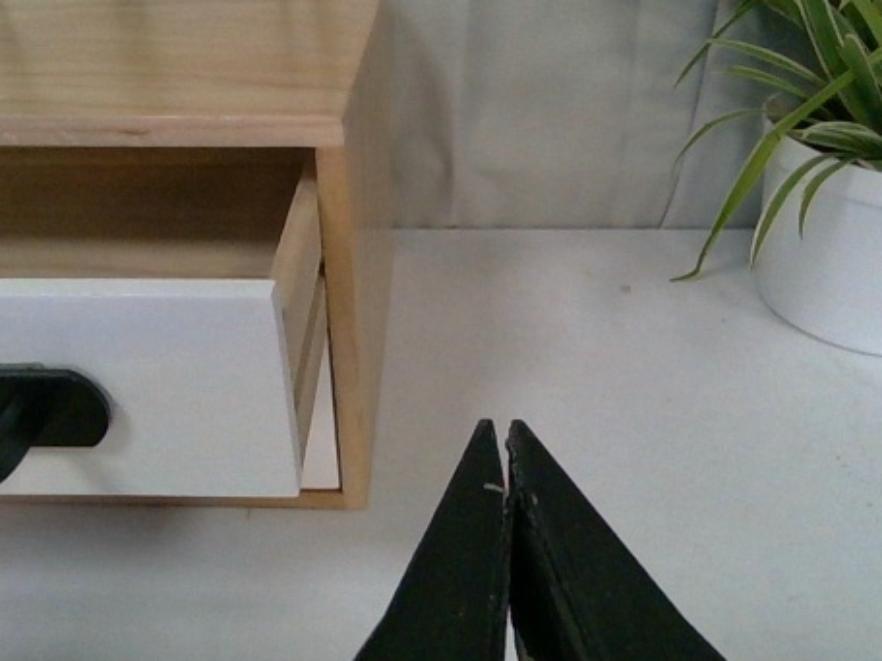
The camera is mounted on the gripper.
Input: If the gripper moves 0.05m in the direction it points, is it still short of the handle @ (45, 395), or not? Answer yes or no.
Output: yes
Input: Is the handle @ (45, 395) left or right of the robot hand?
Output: left
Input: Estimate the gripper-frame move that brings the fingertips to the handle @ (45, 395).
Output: 0.114m left, 0.071m down, 0.093m forward
